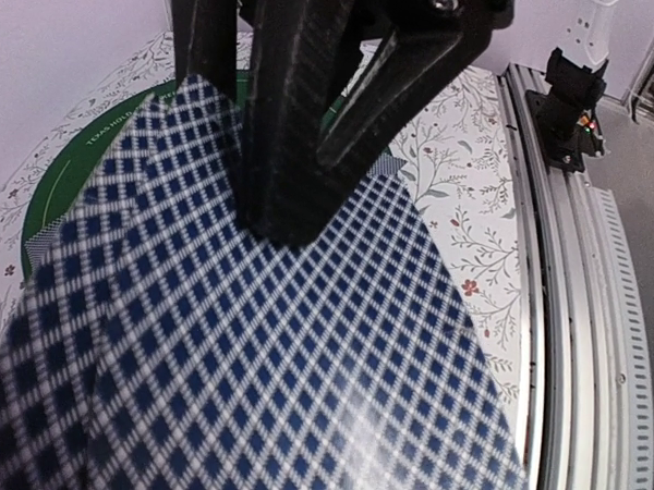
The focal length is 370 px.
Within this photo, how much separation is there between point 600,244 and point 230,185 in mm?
470

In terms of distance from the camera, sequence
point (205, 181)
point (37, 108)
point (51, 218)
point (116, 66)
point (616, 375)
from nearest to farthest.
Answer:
point (205, 181)
point (616, 375)
point (51, 218)
point (37, 108)
point (116, 66)

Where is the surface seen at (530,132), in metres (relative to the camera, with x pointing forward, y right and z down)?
(0.494, 0.312, -0.171)

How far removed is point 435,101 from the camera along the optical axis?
0.523 meters

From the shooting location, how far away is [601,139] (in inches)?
19.54

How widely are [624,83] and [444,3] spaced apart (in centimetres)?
85.3

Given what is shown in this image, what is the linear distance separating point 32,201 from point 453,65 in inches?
20.93

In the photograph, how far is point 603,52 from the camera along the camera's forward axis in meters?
0.332

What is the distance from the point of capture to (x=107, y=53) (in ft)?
1.815

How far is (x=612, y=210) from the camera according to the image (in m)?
0.409

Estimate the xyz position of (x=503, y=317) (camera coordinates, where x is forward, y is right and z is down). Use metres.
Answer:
(0.326, 0.169, 0.070)

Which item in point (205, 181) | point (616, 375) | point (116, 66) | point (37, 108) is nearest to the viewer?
point (205, 181)

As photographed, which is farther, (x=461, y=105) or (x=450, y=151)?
(x=461, y=105)

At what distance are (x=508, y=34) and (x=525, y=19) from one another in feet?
0.163

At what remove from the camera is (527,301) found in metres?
0.354

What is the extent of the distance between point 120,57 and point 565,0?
2.866 feet

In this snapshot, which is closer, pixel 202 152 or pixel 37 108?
pixel 202 152

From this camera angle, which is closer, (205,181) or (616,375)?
(205,181)

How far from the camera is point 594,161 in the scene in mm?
466

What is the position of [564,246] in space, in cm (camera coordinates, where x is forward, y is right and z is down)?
(37.6, 27.8, 0.4)

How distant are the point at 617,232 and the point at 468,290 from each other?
0.257 metres

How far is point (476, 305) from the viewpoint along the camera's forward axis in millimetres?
332

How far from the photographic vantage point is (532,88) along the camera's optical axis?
1.892 feet
